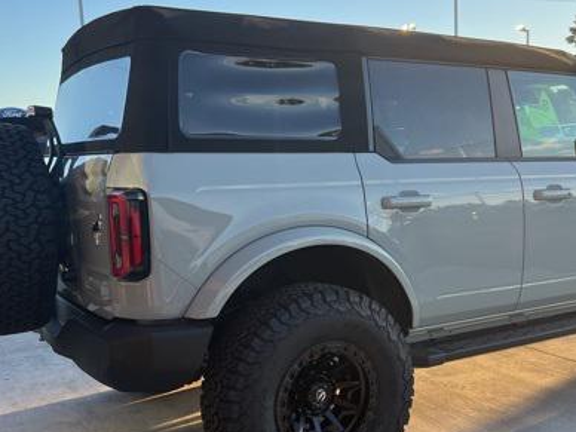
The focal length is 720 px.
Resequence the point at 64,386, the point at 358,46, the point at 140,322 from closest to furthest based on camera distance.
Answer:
the point at 140,322 < the point at 358,46 < the point at 64,386

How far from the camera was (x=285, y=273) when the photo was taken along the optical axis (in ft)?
10.4

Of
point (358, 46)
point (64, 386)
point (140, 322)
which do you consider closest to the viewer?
point (140, 322)

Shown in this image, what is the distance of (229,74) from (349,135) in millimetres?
591

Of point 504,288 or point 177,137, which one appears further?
point 504,288

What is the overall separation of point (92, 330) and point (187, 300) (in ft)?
1.42

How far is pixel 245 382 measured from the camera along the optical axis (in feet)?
9.02

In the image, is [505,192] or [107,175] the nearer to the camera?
[107,175]

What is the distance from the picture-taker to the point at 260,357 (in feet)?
9.06

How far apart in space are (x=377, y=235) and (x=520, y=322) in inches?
48.8

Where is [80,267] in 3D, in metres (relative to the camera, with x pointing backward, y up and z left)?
(-3.09, -0.22, 0.86)

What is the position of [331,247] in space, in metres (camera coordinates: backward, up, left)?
(-3.11, -0.13, -0.19)

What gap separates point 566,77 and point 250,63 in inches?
81.0

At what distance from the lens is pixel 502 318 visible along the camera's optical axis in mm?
3711

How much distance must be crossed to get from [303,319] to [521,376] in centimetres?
232

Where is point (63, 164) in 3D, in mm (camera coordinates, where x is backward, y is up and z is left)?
(-3380, 232, 1014)

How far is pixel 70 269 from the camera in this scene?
10.5 feet

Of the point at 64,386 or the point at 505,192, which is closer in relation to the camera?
the point at 505,192

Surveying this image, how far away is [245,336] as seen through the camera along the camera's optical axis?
281 centimetres

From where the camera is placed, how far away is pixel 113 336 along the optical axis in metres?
2.74

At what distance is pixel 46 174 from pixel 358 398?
63.1 inches

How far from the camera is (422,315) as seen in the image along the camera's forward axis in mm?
3341

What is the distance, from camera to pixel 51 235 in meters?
2.99
